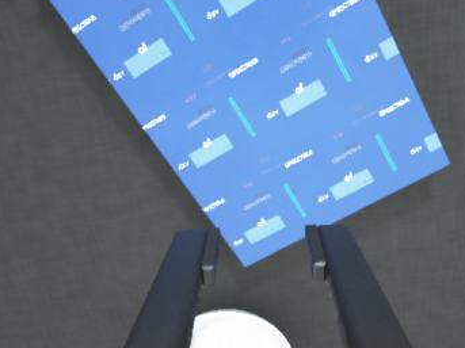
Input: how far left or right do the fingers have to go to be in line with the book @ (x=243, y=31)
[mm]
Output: 9mm to the left
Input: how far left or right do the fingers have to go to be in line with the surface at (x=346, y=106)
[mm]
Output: 56mm to the right
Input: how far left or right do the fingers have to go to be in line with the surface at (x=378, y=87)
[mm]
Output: 75mm to the right
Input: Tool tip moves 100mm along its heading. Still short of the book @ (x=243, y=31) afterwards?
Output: yes
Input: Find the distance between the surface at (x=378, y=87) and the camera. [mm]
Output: 262mm
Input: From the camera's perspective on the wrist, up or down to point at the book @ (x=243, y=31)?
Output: up
